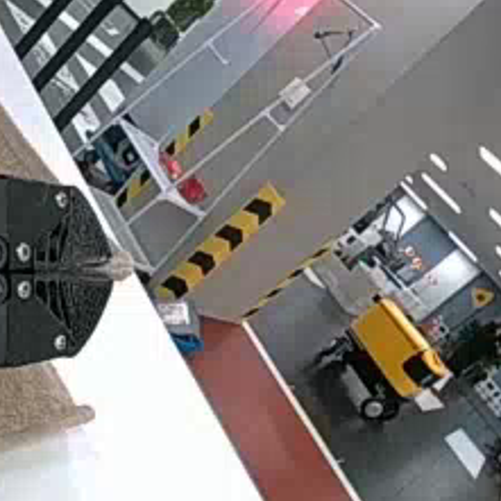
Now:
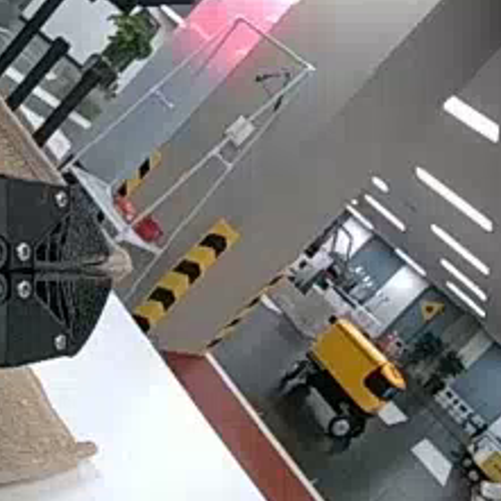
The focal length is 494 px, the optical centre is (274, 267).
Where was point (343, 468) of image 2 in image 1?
[372, 450]
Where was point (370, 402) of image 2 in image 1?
[407, 386]
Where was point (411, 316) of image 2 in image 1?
[458, 302]
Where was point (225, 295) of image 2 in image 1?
[267, 266]
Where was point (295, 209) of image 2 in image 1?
[347, 180]
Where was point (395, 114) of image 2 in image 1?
[465, 84]
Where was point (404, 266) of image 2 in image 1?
[456, 250]
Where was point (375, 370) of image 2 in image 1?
[415, 355]
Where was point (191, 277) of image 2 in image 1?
[233, 244]
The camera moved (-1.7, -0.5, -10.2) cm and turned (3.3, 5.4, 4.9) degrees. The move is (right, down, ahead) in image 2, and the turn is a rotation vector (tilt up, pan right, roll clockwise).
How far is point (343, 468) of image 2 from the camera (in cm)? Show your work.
Same point in image 1: (372, 450)
Lens distortion: small
Corrected for the turn = (372, 450) rotated by (-3.3, -5.4, -4.9) degrees = (343, 473)
Disparity in y = 473 - 468 = 5 px, too small to triangulate
Estimated depth ~ 365.4 cm
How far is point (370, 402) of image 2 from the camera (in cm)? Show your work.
Same point in image 1: (407, 386)
Lens distortion: small
Corrected for the turn = (407, 386) rotated by (-3.3, -5.4, -4.9) degrees = (371, 404)
Disparity in y = 404 - 402 = 2 px, too small to triangulate
Estimated depth ~ 391.8 cm
